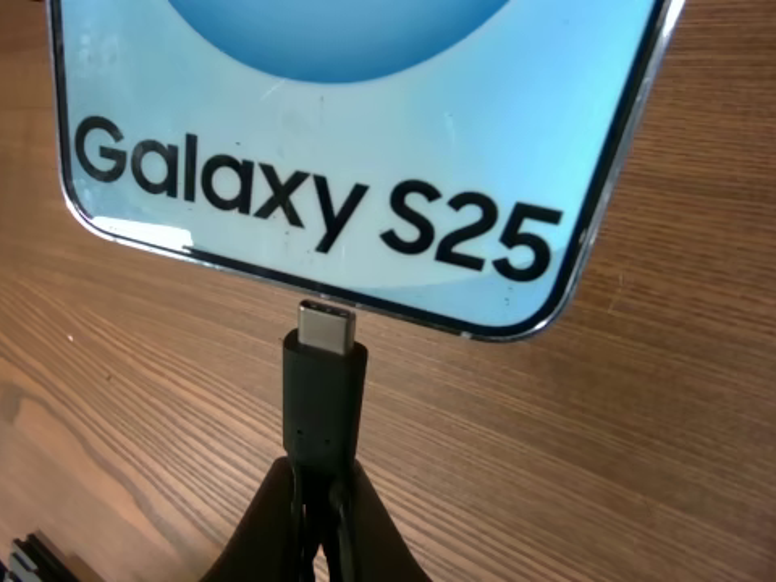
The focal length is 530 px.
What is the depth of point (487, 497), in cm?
26.9
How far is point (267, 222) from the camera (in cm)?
6.7
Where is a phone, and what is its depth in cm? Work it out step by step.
Location: (358, 151)
Opposite edges: (62, 170), (618, 170)
Size in pixels = 618 − 62 = 556 px
Actual size ≈ 6.9 cm
Depth = focal length × actual size / size in pixels = 530 × 6.9 / 556 = 6.6 cm
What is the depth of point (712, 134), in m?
0.224
